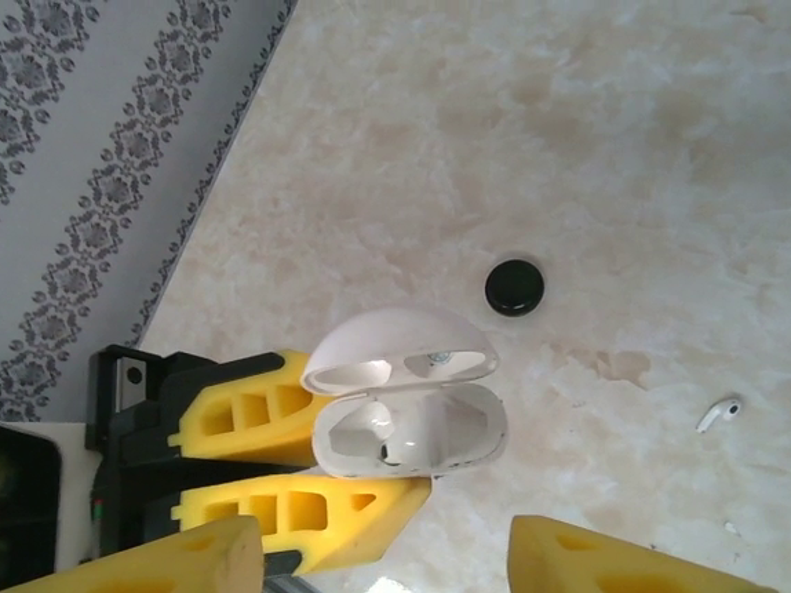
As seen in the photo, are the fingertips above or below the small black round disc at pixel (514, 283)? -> Below.
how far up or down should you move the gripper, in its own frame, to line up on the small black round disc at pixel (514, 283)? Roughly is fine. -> Down: 8 centimetres.
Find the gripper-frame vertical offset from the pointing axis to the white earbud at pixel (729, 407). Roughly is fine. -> Down: 14 centimetres.
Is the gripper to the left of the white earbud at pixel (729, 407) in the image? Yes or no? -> Yes.
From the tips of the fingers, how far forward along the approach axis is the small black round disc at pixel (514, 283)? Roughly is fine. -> 36 centimetres.
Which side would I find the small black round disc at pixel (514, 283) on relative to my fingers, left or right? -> Right.
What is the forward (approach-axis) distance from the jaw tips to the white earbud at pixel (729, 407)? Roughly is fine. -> 25 centimetres.
